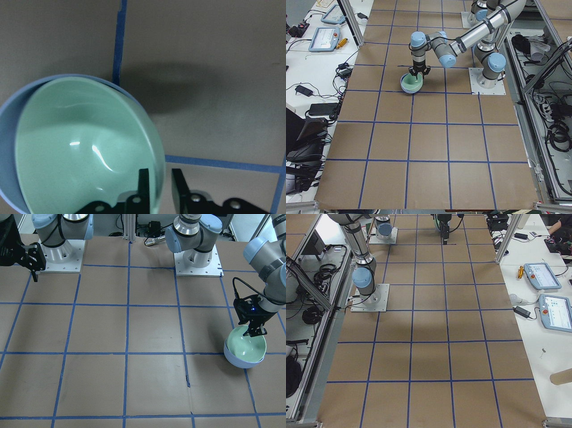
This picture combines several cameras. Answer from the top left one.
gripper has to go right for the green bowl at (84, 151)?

no

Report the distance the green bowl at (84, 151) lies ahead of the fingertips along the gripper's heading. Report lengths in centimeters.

8.3 cm

